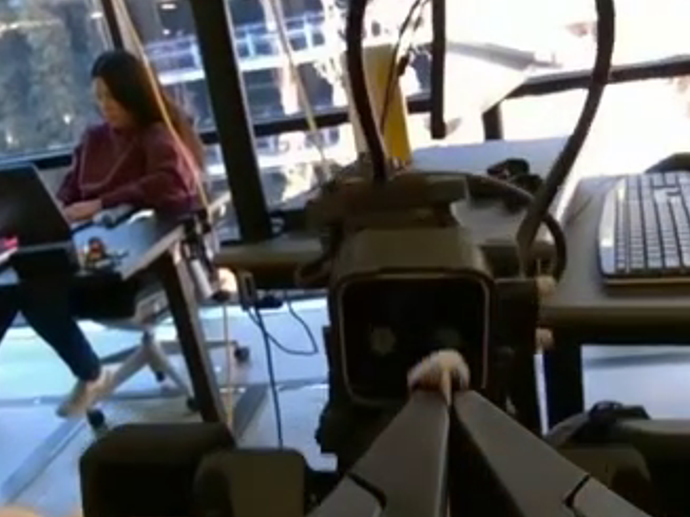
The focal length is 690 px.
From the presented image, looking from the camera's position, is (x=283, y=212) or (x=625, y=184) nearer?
(x=283, y=212)

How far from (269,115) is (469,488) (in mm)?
3255

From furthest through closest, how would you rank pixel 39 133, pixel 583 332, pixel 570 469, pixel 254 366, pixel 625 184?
pixel 39 133, pixel 254 366, pixel 625 184, pixel 583 332, pixel 570 469

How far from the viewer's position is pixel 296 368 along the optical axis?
2.772m

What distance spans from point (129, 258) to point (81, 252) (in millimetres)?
163

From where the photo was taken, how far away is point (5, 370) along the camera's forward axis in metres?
3.265

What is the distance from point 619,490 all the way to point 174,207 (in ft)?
7.290

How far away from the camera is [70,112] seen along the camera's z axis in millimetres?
3404

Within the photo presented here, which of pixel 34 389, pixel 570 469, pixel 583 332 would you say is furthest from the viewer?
pixel 34 389

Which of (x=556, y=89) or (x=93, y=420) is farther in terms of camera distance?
(x=556, y=89)

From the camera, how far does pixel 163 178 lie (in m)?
2.333

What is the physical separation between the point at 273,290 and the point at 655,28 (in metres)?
2.580

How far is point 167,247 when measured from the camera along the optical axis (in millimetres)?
2008

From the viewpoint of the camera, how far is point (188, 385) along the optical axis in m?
2.700

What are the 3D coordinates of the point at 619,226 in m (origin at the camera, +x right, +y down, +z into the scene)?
(0.378, -0.043, 0.925)

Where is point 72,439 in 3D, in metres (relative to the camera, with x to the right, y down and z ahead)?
(-1.020, 0.684, 2.570)

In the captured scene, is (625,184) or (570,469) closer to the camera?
(570,469)

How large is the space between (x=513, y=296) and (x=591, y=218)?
86.5cm

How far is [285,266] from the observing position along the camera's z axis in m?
0.902

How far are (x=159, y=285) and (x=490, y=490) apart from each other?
256.0 centimetres

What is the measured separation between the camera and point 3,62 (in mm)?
3398

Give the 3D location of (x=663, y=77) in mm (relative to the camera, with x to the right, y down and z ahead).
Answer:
(1374, -780, 2920)

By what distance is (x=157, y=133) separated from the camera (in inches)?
95.59
